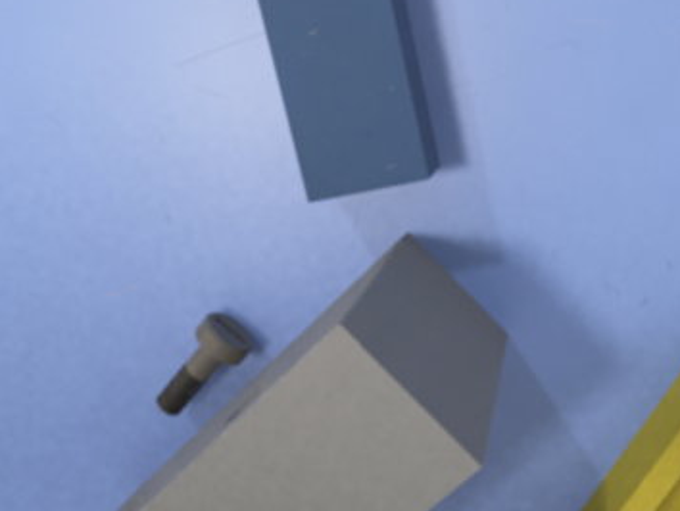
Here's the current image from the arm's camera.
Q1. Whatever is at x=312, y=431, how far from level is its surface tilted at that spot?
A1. 0 deg

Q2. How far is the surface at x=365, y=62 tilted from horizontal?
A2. 0 deg

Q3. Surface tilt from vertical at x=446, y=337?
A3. 0 deg

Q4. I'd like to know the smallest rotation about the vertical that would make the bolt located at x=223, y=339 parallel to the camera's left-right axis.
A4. 51 deg

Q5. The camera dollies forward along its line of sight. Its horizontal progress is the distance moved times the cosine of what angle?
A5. 70 deg

